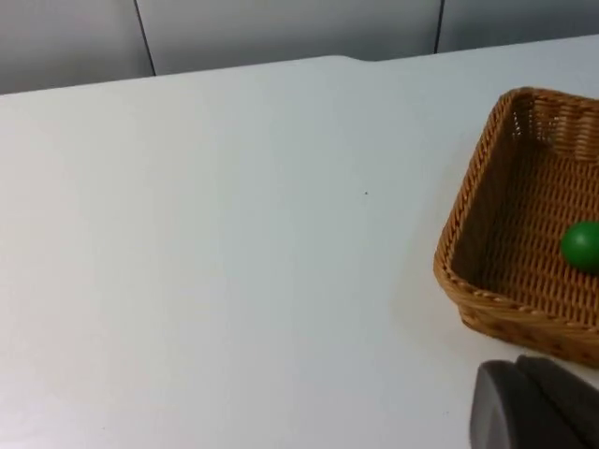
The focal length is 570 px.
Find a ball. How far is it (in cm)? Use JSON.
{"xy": [582, 245], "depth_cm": 47.0}
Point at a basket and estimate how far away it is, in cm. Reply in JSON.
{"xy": [510, 313], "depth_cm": 39.6}
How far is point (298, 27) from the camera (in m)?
0.77
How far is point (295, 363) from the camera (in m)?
0.45
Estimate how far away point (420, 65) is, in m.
0.74
